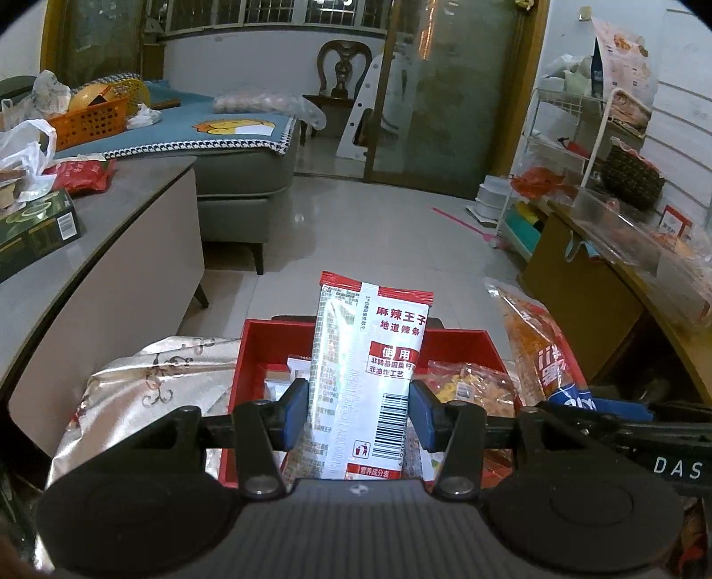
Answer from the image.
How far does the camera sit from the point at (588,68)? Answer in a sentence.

I'd say 63.0 centimetres.

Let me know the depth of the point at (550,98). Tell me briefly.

85.0 centimetres from the camera.

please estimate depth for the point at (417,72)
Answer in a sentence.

It's roughly 142.8 centimetres from the lens.

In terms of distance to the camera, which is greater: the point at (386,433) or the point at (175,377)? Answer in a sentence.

That would be the point at (175,377).

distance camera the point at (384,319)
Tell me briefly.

Roughly 16.4 centimetres.

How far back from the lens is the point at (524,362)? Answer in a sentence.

It's roughly 16.8 centimetres from the lens.

